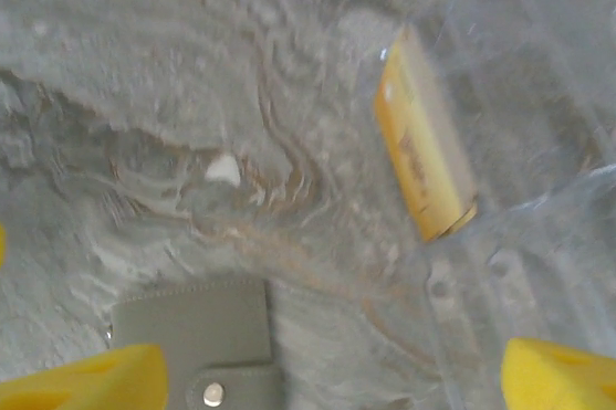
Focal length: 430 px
- If a right-to-left scan line sweeps across the photo, does it pass the gripper after or before the cards @ (423, 160)?
= after
- Suppose the holder @ (201, 348) gets bumped rightward in the photo. Does that move it toward the centre?
= yes
- Assuming x increases rightward, does the cards @ (423, 160) have a larger x-coordinate than the image's centre pixel?
= yes
